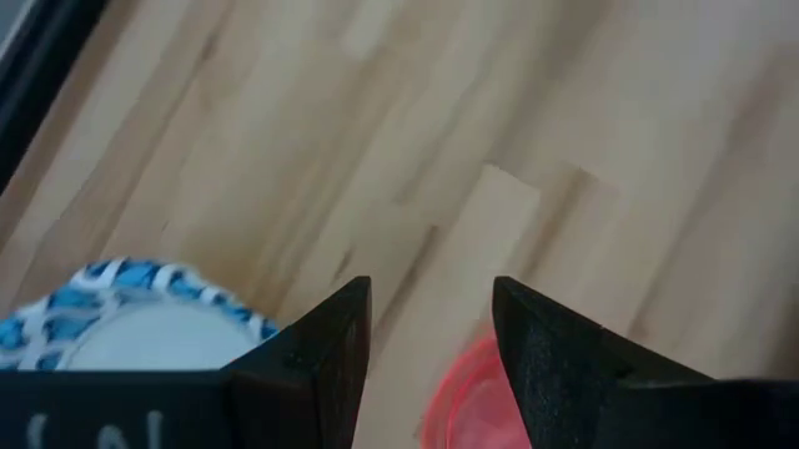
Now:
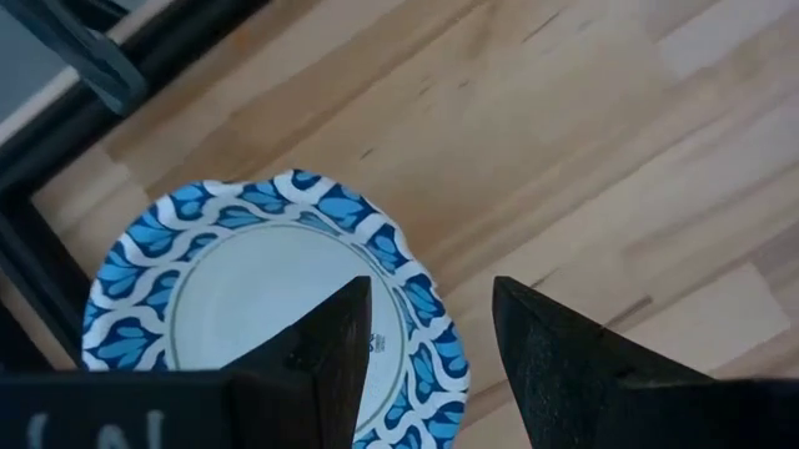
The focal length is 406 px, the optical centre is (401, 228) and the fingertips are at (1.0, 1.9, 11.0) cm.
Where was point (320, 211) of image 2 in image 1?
[120, 286]
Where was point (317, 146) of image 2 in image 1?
[124, 239]
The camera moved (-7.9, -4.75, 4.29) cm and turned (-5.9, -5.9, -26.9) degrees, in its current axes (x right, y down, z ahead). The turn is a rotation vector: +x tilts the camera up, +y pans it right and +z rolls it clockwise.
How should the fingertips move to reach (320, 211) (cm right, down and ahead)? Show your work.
In image 1: (120, 286)
Lens distortion: small
With the camera's turn undone = (120, 286) rotated by (5.9, 5.9, 26.9) degrees = (188, 127)
Shift in x = 188 - 320 = -132 px
Pixels from centre = 188 - 401 = -213 px
Depth = (focal length * move right - pixels from centre * move ahead) / shift = (406 * (-7.9) - (-213) * 4.29) / (-132) = (-3207.4 - (-913.77)) / (-132) = -2293.63 / (-132) = 17.4 cm
Right of the camera = (x - centre x) * depth / focal length = (320 - 401) * 17.4 / 406 = -3.5 cm
Down from the camera = (y - centre y) * depth / focal length = (211 - 228) * 17.4 / 406 = -0.7 cm
From the fingertips = (right, down, depth) - fingertips = (-3.5, -0.7, 17.4) - (1.0, 1.9, 11.0) = (-4.5, -2.6, 6.4) cm
Between the fingers? no
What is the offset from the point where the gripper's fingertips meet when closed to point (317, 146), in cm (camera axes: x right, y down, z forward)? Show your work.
In image 1: (124, 239)
Lens distortion: small
With the camera's turn undone = (124, 239) rotated by (5.9, 5.9, 26.9) degrees = (209, 87)
Shift in x = 209 - 317 = -108 px
Pixels from centre = 209 - 401 = -192 px
Depth = (focal length * move right - pixels from centre * move ahead) / shift = (406 * (-7.9) - (-192) * 4.29) / (-108) = (-3207.4 - (-823.68)) / (-108) = -2383.72 / (-108) = 22.1 cm
Right of the camera = (x - centre x) * depth / focal length = (317 - 401) * 22.1 / 406 = -4.6 cm
Down from the camera = (y - centre y) * depth / focal length = (146 - 228) * 22.1 / 406 = -4.5 cm
From the fingertips = (right, down, depth) - fingertips = (-4.6, -4.5, 22.1) - (1.0, 1.9, 11.0) = (-5.6, -6.4, 11.1) cm
Between the fingers? no
